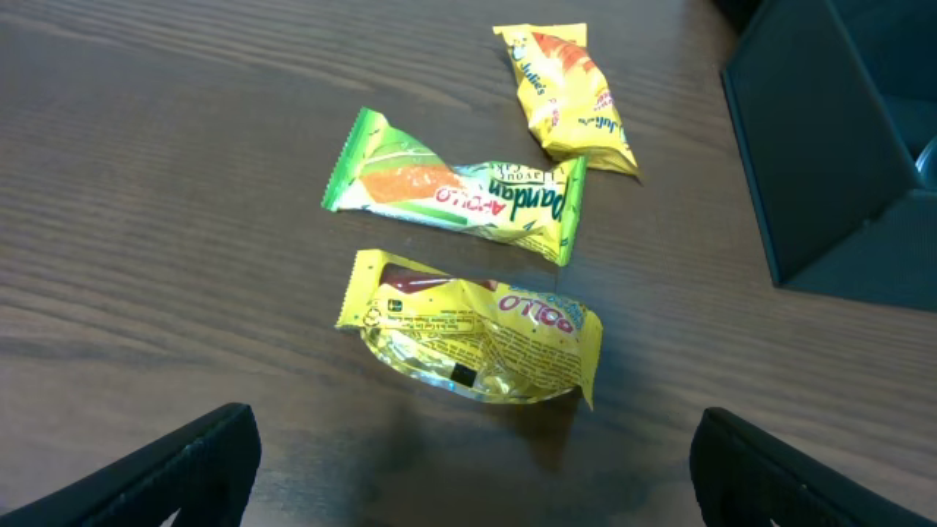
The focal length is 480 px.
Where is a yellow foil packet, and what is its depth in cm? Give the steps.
Position in the image: (495, 341)
Edge pixels: (343, 304), (596, 367)
Span in the image = sqrt((596 - 343)^2 + (367 - 304)^2) = 261 px
Physical span ≈ 10.3 cm
Depth = focal length * physical span / span in the image = 480 * 10.3 / 261 = 18.9 cm
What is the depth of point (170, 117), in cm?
26.1
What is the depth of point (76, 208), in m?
0.225
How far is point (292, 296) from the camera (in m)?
0.212
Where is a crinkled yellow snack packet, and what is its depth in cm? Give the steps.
Position in the image: (574, 122)
Edge pixels: (526, 116), (607, 86)
Span in the image = sqrt((607 - 526)^2 + (116 - 86)^2) = 86 px
Physical span ≈ 4.7 cm
Depth = focal length * physical span / span in the image = 480 * 4.7 / 86 = 26.2 cm
